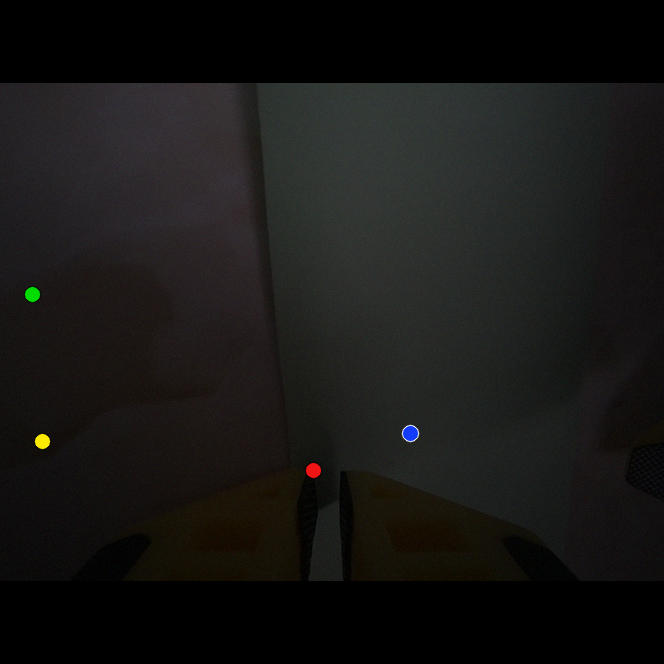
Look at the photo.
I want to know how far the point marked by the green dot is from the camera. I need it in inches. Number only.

2.4

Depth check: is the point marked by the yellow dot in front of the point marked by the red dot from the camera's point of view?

Yes.

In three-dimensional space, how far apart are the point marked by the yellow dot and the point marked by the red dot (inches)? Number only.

2.0

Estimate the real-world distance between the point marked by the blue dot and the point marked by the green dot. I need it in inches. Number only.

3.2

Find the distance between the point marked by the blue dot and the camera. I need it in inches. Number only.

4.1

